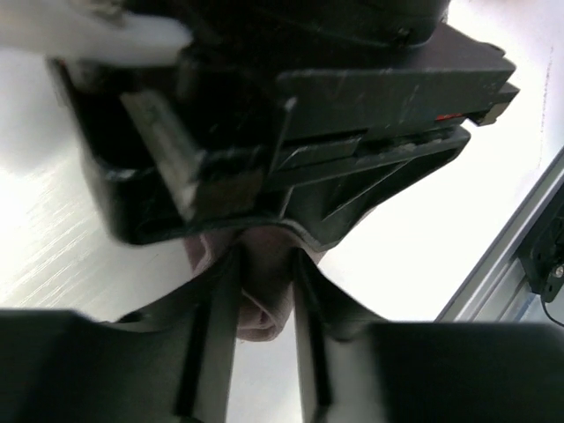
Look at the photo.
> What's the camera depth reading for the spot at [26, 115]? Round it.
Maybe 12 cm.
> What's the camera depth reading for the spot at [434, 307]? Round it.
Maybe 24 cm.
> What's the camera depth reading for the spot at [541, 55]? Round it.
Maybe 27 cm.
> What's the camera depth reading for the spot at [17, 186]? Round it.
Maybe 12 cm.
> What's the camera depth reading for the spot at [17, 383]? Round it.
Maybe 3 cm.
> What's the camera depth reading for the spot at [457, 266]? Round it.
Maybe 25 cm.
